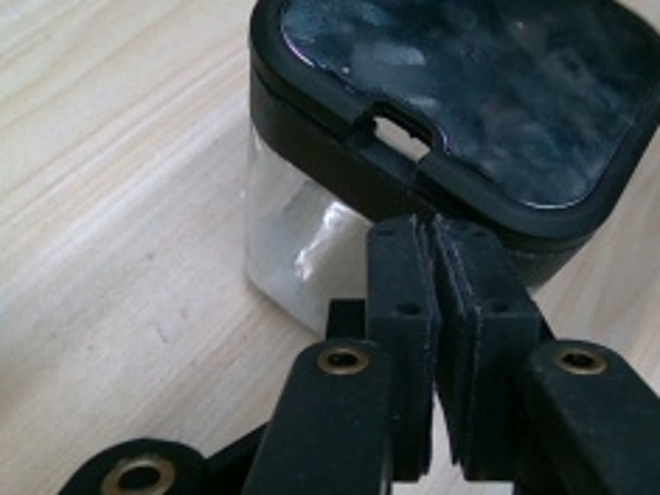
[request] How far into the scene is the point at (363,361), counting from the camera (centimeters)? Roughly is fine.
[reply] 7
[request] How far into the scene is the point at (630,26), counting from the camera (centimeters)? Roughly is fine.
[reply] 13
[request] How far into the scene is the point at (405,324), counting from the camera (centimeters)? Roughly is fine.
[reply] 8
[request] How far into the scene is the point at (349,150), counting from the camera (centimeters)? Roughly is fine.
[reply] 11
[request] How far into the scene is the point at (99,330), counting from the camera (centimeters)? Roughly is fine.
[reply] 17
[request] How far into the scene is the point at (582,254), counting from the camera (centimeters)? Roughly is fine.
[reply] 21
